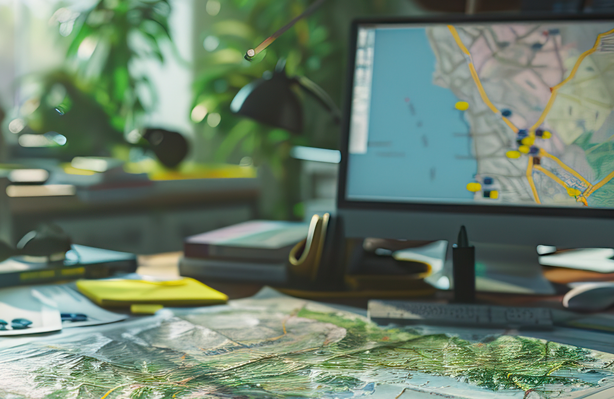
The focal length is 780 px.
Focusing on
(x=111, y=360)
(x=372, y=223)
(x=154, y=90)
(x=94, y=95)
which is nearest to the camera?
(x=111, y=360)

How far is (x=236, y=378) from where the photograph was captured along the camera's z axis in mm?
748

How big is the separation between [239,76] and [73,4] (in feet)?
2.45

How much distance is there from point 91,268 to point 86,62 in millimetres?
2112

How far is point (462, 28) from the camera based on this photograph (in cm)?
122

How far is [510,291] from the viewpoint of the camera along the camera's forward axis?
122 cm

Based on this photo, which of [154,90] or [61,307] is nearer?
[61,307]

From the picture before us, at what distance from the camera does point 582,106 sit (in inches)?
46.3

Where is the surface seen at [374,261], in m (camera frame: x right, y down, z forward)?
(0.11, 0.10, 1.30)

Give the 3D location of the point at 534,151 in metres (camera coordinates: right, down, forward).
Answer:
(0.34, -0.07, 1.19)

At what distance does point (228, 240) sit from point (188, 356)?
0.51 m

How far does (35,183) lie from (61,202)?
4.5 inches

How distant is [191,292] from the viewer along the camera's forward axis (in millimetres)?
1135

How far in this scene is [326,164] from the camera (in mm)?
2991

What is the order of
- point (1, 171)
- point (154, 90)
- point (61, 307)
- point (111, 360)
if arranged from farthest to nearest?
point (154, 90) → point (1, 171) → point (61, 307) → point (111, 360)

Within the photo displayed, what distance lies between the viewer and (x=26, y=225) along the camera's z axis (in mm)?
2266

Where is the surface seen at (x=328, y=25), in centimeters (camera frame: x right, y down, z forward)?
(9, -76, 347)

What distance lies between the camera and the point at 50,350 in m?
0.83

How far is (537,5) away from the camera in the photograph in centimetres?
156

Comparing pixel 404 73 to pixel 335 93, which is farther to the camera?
pixel 335 93

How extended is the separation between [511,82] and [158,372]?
723 millimetres

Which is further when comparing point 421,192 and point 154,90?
point 154,90

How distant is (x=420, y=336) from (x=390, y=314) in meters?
0.09
